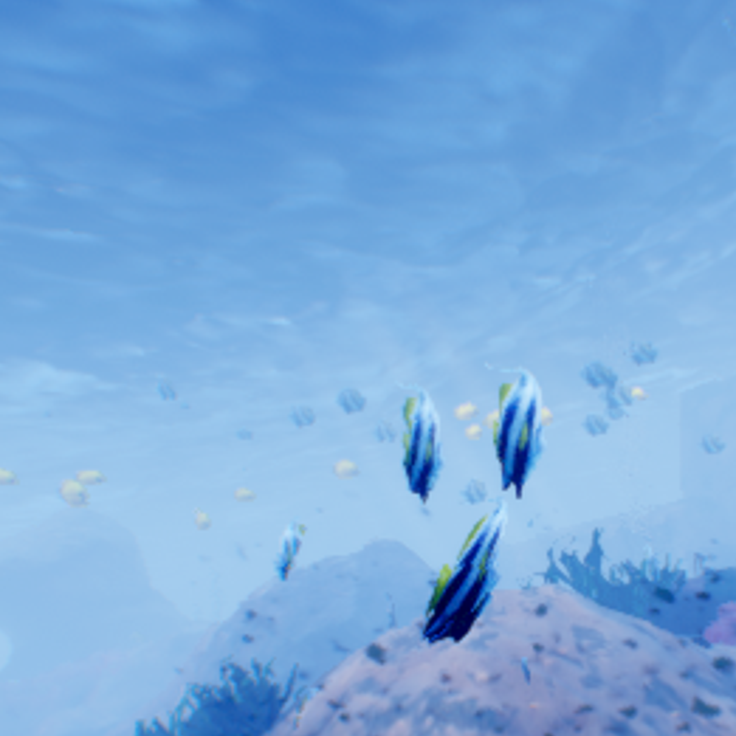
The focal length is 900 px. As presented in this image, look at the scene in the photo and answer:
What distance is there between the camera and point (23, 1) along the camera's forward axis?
1431 centimetres

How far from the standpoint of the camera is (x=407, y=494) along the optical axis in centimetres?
6934

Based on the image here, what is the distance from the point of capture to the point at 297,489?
58.4 meters

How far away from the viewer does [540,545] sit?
36518 millimetres

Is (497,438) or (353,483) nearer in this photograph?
(497,438)

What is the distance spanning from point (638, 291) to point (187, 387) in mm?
15758

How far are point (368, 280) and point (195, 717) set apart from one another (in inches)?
634

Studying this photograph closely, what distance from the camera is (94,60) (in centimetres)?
1564

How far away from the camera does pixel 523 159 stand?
20.0m

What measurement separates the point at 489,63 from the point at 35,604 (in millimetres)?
27189

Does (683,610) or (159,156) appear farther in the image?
(159,156)

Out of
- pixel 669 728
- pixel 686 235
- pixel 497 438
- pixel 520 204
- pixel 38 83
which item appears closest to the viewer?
pixel 497 438

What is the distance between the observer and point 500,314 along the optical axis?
29924mm

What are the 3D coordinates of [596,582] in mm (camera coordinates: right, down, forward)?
(3224, 3024, 12073)

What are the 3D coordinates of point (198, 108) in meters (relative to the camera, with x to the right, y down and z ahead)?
(-2.66, -4.17, 17.11)

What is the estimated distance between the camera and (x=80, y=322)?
25978mm

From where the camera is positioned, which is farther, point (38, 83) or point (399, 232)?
point (399, 232)

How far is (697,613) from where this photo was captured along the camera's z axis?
1241 cm

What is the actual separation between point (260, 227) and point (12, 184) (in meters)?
5.00

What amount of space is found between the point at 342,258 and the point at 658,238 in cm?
880

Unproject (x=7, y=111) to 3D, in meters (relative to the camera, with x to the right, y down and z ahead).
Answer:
(-5.53, -3.85, 16.68)

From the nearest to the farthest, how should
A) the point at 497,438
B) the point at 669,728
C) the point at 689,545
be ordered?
1. the point at 497,438
2. the point at 669,728
3. the point at 689,545

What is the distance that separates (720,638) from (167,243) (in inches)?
602
